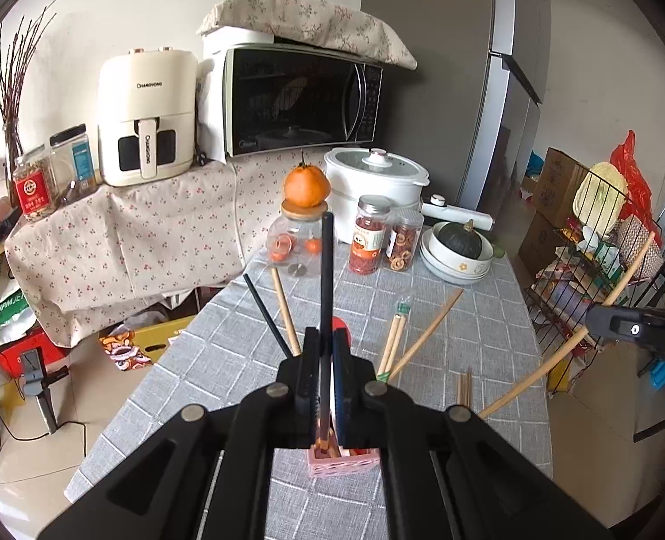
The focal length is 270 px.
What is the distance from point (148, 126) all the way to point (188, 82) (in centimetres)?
15.4

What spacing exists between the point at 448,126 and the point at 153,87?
795 millimetres

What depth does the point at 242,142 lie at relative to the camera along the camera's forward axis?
50.2 centimetres

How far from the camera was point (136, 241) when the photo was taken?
47.4 cm

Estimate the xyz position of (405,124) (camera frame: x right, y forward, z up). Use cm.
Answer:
(25.2, 81.1, 49.5)

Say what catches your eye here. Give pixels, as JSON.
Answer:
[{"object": "pink utensil holder", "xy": [342, 464]}, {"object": "wire rack", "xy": [594, 237]}, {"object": "black chopstick", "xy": [326, 273]}]

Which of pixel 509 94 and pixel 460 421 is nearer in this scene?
pixel 460 421

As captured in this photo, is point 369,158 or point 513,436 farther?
point 369,158

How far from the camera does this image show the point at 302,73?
1.606 ft

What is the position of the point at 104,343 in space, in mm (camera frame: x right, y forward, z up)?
(-510, 435, -167)

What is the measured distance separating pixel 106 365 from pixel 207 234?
466 millimetres

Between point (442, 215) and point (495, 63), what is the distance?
20.05 inches

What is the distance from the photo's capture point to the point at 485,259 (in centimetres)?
50.7

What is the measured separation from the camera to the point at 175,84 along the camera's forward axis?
38.1cm

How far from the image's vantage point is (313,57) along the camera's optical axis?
475mm

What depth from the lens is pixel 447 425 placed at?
0.204ft

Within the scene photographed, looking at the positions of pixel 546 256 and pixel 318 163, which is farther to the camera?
pixel 546 256

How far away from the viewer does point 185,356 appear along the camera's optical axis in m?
0.33
